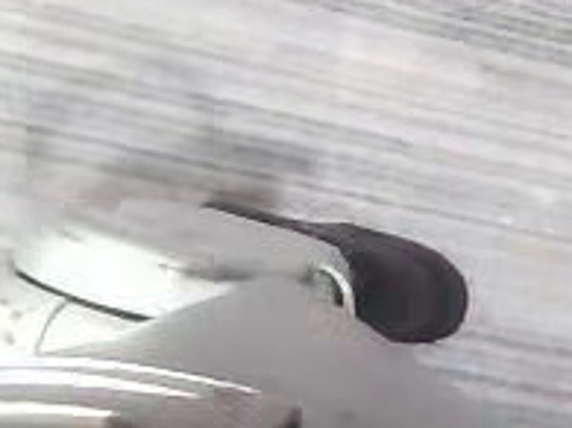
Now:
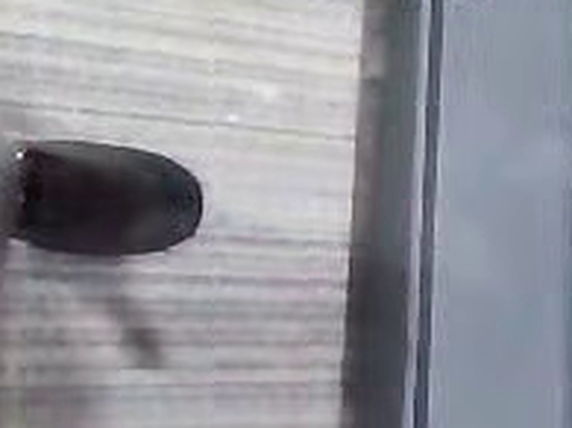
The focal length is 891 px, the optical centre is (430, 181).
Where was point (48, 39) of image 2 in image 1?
[346, 129]
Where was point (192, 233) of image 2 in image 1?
[455, 327]
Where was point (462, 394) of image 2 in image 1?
out of view
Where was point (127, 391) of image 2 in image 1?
out of view
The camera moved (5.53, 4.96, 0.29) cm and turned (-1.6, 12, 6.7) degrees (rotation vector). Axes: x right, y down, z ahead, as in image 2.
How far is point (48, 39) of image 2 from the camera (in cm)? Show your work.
Same point in image 1: (346, 129)
Lens distortion: small
Without the rotation = (346, 129) rotated by (1.6, -12, -6.7) degrees = (144, 123)
Disparity in x = 144 - 48 = 96 px
Pixels from centre = 144 - 430 = -286 px
Depth = (focal length × move right - pixels from centre × move ahead) / disparity = (891 × 5.53 - (-286) × 0.29) / 96 = (4927.23 - (-82.94)) / 96 = 5010.17 / 96 = 52.2 cm
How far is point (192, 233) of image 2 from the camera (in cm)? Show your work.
Same point in image 1: (455, 327)
Lens distortion: small
Without the rotation = (455, 327) rotated by (1.6, -12, -6.7) degrees = (283, 310)
Disparity in x = 283 - 192 = 91 px
Pixels from centre = 283 - 430 = -147 px
Depth = (focal length × move right - pixels from centre × move ahead) / disparity = (891 × 5.53 - (-147) × 0.29) / 91 = (4927.23 - (-42.63)) / 91 = 4969.86 / 91 = 54.6 cm
